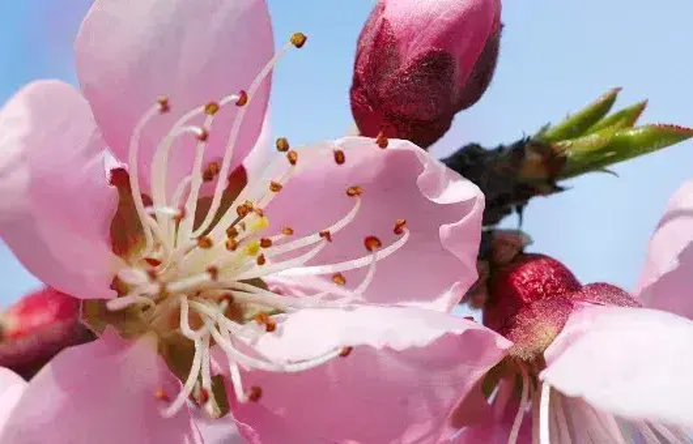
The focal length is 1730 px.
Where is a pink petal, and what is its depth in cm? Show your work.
Position in the image: (382, 205)
Edge pixels: (298, 174), (473, 260)
Apparent size = sqrt((473 - 298)**2 + (260 - 174)**2) = 195 px
Real size ~ 1.0 cm
Distance = focal length * real size / apparent size = 1730 * 1.0 / 195 = 8.9 cm
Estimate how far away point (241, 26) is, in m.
0.09
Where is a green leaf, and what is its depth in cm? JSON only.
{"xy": [617, 146], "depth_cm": 9.3}
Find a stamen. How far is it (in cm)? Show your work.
Position in the image: (234, 140)
Edge pixels: (195, 235), (287, 45)
Apparent size = sqrt((287 - 195)**2 + (235 - 45)**2) = 211 px
Real size ~ 1.1 cm
Distance = focal length * real size / apparent size = 1730 * 1.1 / 211 = 9.0 cm
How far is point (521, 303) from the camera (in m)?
0.09
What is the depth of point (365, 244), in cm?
8.9
